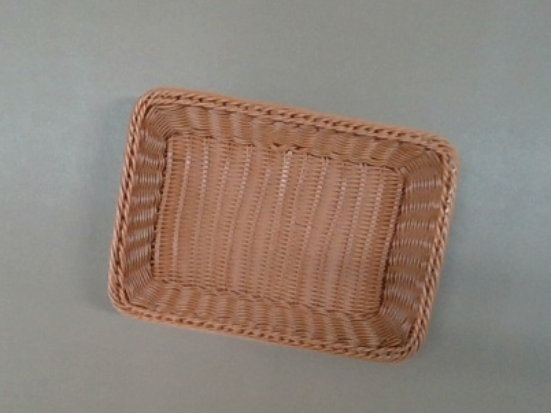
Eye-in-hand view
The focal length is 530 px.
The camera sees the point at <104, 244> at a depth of 60.5 cm.
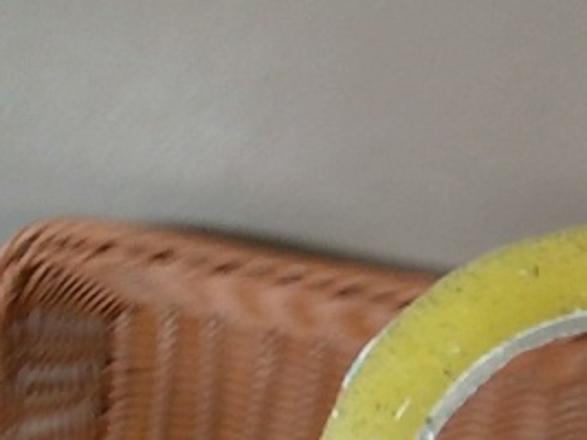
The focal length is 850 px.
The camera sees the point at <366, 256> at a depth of 38.1 cm.
